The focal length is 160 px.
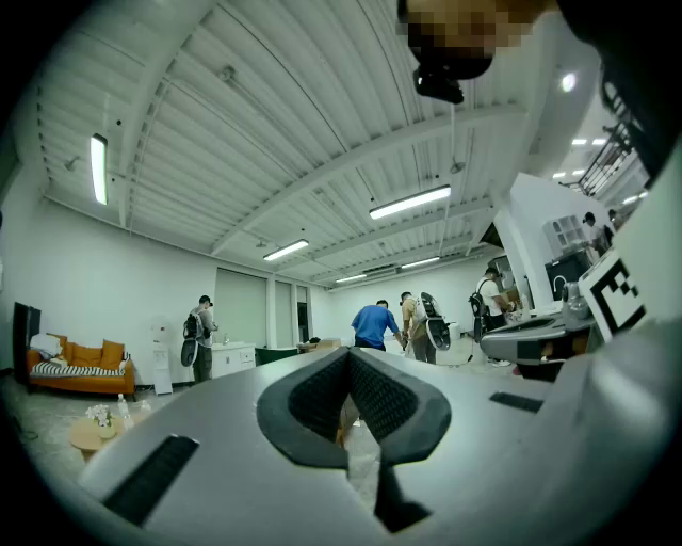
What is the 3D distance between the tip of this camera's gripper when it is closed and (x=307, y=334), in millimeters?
5173

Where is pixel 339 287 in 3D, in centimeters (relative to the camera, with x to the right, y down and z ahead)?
(-19.9, 54.8, 521.1)

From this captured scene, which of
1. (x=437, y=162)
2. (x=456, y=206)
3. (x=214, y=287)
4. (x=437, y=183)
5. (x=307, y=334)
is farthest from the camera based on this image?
(x=307, y=334)

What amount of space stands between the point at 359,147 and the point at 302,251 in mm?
2710

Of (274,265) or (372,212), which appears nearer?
(372,212)

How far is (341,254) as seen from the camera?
4188mm

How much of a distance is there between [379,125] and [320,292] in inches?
191.31

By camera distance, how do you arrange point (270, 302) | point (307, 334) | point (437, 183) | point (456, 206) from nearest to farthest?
point (437, 183)
point (456, 206)
point (270, 302)
point (307, 334)

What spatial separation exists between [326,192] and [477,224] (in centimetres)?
346.2

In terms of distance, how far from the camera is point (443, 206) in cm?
253.4

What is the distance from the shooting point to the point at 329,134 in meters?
1.301

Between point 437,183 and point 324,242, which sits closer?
point 437,183

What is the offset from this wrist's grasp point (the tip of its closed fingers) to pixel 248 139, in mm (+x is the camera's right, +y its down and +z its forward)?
(-946, -1331, 1054)

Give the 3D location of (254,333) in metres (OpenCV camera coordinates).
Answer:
(-2.299, 1.580, 3.591)

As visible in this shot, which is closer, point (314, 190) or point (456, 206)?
point (314, 190)

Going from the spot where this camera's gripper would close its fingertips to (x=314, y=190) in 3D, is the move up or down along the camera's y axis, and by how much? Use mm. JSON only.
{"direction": "up", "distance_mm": 1125}

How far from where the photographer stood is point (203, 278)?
2.711 m

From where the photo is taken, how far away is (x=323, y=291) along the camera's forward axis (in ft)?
17.997

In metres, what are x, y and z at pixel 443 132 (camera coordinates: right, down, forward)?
(0.933, -1.312, 1.106)

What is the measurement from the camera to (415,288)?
4.995m

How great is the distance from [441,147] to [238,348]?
14.926 ft

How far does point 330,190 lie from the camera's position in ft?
6.686

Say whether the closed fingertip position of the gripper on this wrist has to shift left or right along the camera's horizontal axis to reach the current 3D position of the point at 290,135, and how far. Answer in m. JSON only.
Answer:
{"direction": "left", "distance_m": 0.542}

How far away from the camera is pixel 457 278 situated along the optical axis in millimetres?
4450

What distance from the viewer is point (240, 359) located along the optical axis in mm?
2617

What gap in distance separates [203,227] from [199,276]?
3.560ft

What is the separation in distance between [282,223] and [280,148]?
1.386 m
